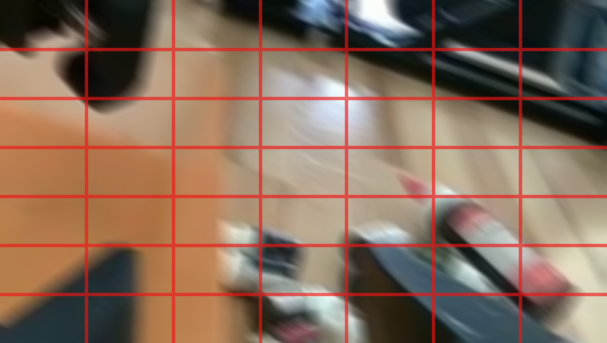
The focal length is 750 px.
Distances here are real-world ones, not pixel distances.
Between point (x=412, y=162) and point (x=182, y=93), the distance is 0.216 metres.
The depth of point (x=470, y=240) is 0.445 metres.
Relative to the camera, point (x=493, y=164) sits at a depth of 0.631 metres.
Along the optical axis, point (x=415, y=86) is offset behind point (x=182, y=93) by 0.314 metres.
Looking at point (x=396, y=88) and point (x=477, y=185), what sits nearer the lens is point (x=477, y=185).
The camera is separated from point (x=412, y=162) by 0.574 metres.
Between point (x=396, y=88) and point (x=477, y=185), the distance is 0.161 metres.
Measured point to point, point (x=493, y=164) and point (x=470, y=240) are 0.199 metres apart.
